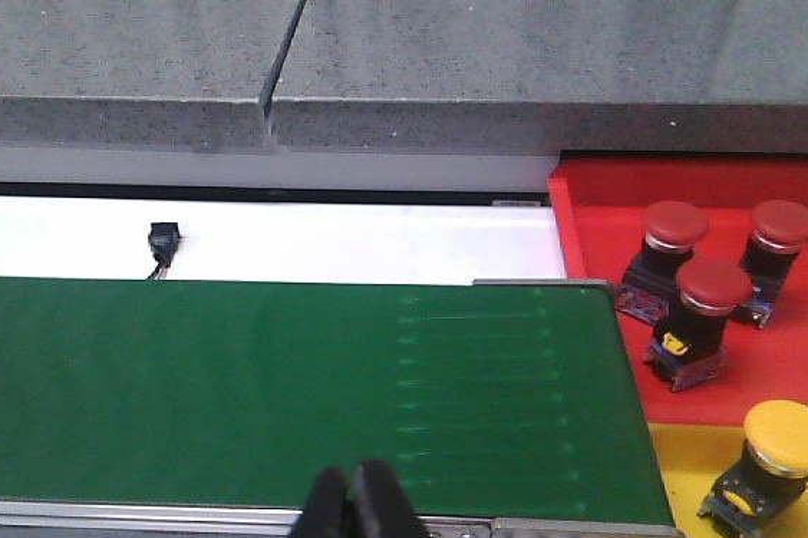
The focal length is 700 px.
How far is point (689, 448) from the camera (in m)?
0.384
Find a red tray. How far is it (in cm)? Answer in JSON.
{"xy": [600, 194], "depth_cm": 55.2}
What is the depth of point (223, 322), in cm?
39.1
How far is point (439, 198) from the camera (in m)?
0.578
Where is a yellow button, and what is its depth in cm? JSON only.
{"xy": [775, 423], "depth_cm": 32.0}
